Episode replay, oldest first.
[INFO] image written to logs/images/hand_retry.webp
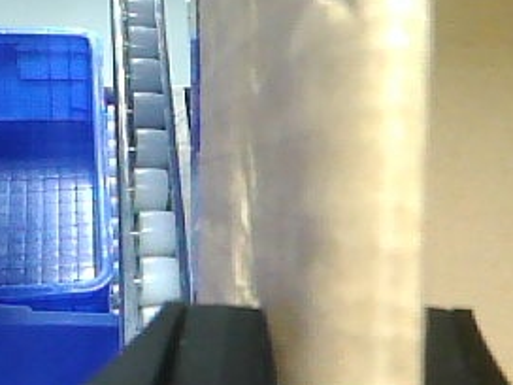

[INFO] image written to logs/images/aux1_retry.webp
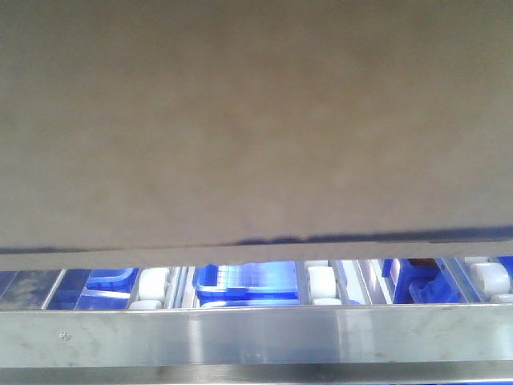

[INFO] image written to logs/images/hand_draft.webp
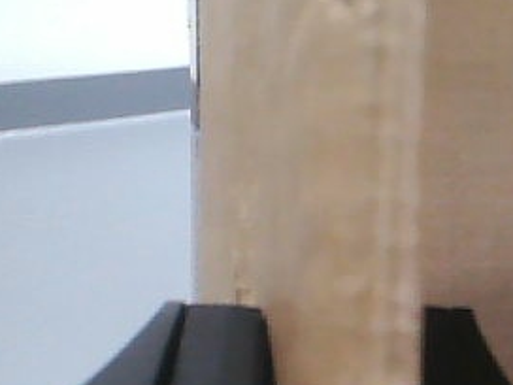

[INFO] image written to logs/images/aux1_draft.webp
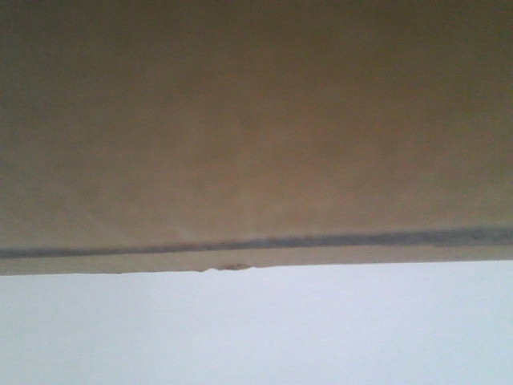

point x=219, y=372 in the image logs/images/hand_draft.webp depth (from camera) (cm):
9.2
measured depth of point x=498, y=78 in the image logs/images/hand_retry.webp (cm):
34.1
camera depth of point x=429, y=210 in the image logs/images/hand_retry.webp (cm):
33.6
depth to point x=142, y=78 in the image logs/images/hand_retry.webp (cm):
69.6
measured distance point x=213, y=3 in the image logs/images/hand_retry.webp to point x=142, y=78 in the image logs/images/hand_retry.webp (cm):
51.8
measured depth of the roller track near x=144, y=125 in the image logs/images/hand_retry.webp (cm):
64.3
